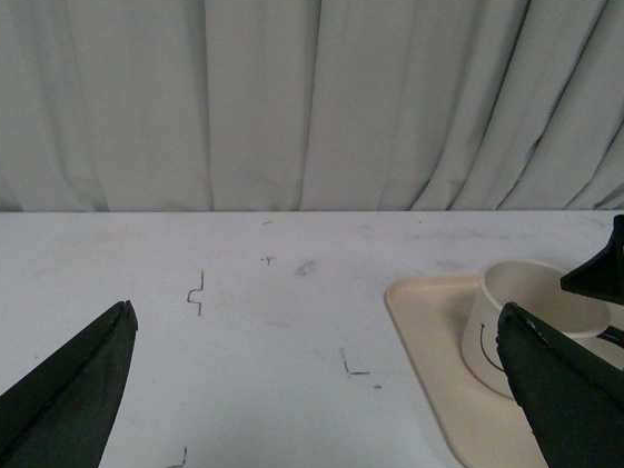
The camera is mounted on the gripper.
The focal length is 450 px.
Compute the lateral displacement of the mug at x=526, y=282 from the center of the fingertips.
right by 0.223 meters
How far forward along the gripper's axis does the mug at x=526, y=282 sit relative to the gripper's fingertips?
0.232 meters
